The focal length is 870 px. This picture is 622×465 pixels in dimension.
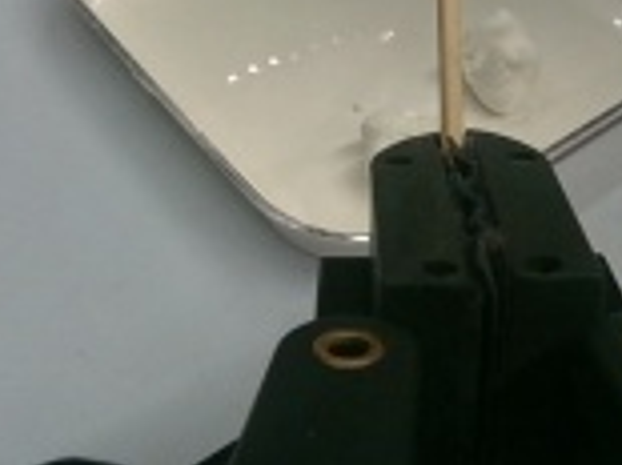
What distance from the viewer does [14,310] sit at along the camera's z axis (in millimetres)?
196

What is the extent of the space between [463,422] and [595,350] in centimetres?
1.4

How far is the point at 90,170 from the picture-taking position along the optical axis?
220mm

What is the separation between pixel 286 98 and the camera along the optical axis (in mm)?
233

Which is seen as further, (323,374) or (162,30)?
(162,30)

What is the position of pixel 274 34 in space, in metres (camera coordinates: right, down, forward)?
(-0.010, -0.057, 0.248)

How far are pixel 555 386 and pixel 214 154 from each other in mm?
133

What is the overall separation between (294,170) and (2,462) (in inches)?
3.63

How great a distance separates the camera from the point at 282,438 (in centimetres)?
6.4

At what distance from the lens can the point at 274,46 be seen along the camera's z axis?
245mm

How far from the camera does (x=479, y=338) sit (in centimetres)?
7.9

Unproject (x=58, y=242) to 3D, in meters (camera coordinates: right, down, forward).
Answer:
(-0.058, 0.002, 0.207)

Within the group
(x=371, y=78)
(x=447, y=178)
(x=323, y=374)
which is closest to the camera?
(x=323, y=374)

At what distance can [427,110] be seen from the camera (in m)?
0.230

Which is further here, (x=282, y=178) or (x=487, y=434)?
(x=282, y=178)

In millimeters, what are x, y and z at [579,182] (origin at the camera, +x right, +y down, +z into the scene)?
(69, -13, 217)

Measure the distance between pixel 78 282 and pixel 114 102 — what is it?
0.057 meters

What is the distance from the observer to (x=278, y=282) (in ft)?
0.655

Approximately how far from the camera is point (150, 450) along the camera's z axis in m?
0.176

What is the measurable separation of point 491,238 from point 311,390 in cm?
2.6

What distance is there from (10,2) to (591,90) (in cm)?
17.0

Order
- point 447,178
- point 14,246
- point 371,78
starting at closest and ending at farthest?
point 447,178 < point 14,246 < point 371,78

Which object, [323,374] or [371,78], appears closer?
[323,374]
